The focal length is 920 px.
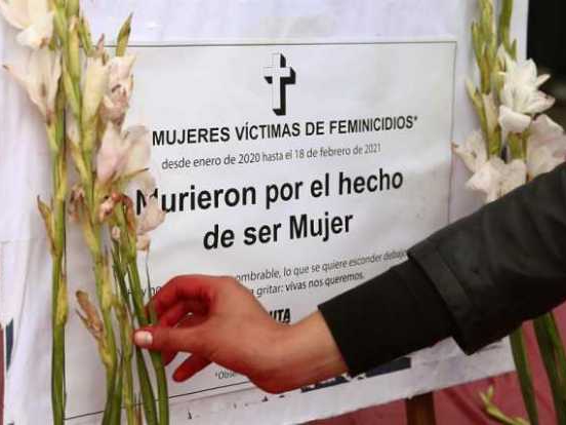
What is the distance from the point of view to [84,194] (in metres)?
0.85

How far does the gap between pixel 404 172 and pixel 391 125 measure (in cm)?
6

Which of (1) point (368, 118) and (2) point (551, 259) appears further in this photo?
(1) point (368, 118)

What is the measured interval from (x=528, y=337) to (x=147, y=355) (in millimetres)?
1086

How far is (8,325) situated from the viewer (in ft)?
2.89

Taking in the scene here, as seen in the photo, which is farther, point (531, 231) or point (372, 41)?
point (372, 41)

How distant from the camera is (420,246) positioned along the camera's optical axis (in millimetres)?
880

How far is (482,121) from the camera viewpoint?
1.17 meters

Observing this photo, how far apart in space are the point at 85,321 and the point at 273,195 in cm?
27

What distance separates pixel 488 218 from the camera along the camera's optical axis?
89 centimetres

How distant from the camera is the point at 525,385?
47.0 inches

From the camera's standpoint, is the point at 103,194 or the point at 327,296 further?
the point at 327,296

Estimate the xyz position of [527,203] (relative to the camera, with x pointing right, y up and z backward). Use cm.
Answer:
(23, 1, -87)

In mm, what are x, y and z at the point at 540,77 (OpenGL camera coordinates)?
(317, 166, -1130)

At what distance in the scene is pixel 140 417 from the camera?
0.92 m

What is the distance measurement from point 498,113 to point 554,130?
0.23 ft

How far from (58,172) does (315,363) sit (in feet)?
0.98

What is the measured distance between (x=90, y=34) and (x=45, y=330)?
0.29m

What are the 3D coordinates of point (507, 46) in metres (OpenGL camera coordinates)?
(0.29, 0.21, -1.17)

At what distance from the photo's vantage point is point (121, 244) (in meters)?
0.87

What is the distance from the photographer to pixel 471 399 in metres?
1.73
